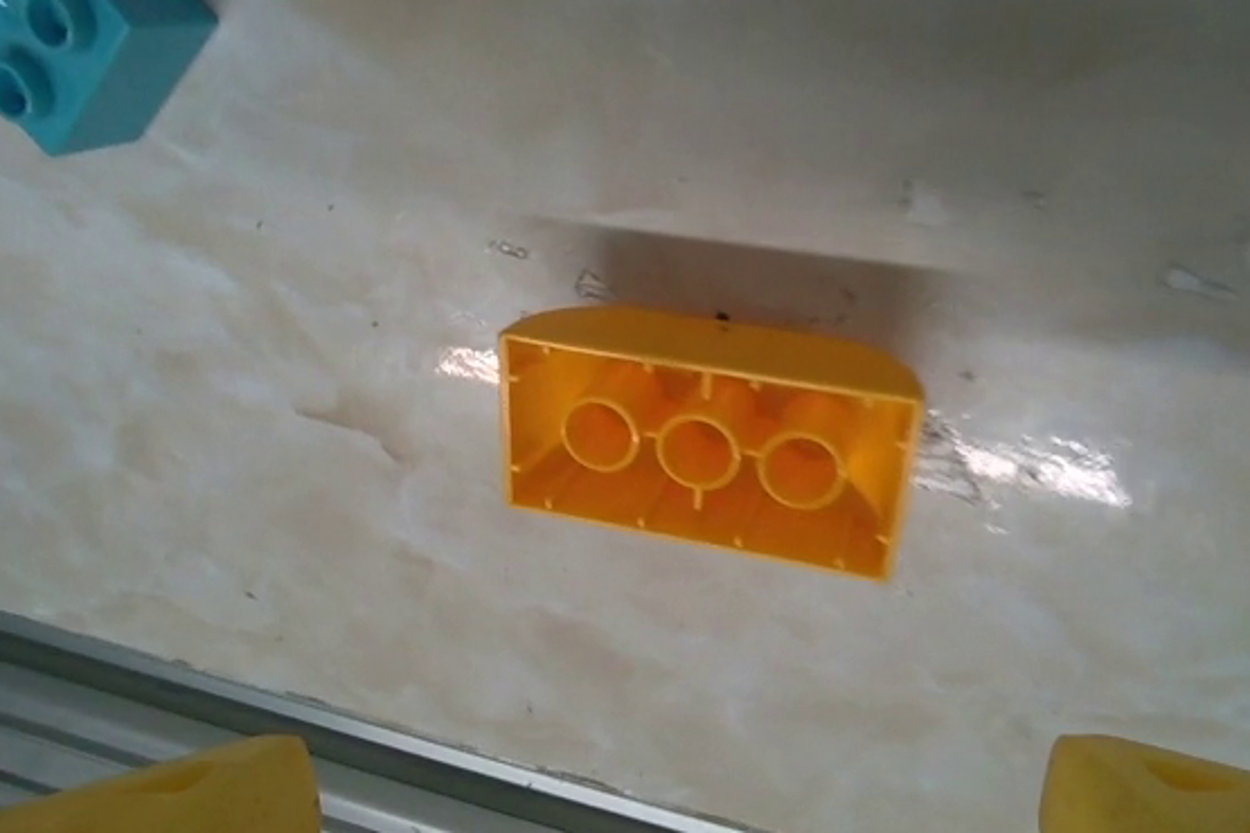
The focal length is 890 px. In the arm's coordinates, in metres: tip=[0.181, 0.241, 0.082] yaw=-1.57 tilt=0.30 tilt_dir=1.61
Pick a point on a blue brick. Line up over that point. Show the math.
Blue brick: pixel (55, 7)
Where the gripper would land: (775, 530)
Gap right in the image ≈ -0.115 m
Gap up in the image ≈ 0.074 m
Image right, in the arm's axes = (cos(yaw), sin(yaw)) = (cos(-1.57), sin(-1.57)) = (0.001, -1.000)
Image up, in the arm's axes = (-sin(yaw), cos(yaw)) = (1.000, 0.001)
Move = gap right × image right + gap up × image up = -0.115 × (0.001, -1.000) + 0.074 × (1.000, 0.001) = (0.074, 0.115) m
Target = tip + move = (0.181, 0.241) + (0.074, 0.115) = (0.255, 0.356) m
Length of the move = √(0.074² + 0.115²) = 0.137 m
Already lined up (within 0.02 m)? 0.137 ≥ 0.02, so no
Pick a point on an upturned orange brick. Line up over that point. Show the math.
Upturned orange brick: pixel (708, 444)
Where the gripper would land: (775, 530)
Gap right in the image ≈ -0.012 m
Gap up in the image ≈ 0.011 m
Image right, in the arm's axes = (cos(yaw), sin(yaw)) = (cos(-1.57), sin(-1.57)) = (0.001, -1.000)
Image up, in the arm's axes = (-sin(yaw), cos(yaw)) = (1.000, 0.001)
Move = gap right × image right + gap up × image up = -0.012 × (0.001, -1.000) + 0.011 × (1.000, 0.001) = (0.011, 0.012) m
Target = tip + move = (0.181, 0.241) + (0.011, 0.012) = (0.192, 0.253) m
Length of the move = √(0.011² + 0.012²) = 0.016 m
Already lined up (within 0.02 m)? 0.016 < 0.02, so yes
